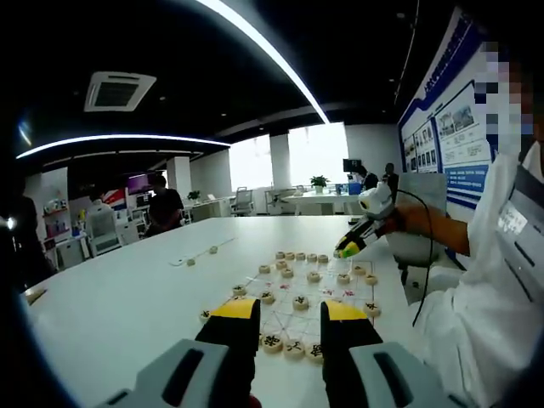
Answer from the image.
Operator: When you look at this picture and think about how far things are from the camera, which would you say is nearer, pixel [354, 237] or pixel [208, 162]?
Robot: Pixel [354, 237]
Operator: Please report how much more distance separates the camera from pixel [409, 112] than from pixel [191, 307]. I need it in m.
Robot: 2.213 meters
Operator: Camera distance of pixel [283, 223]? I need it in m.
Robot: 0.902 meters
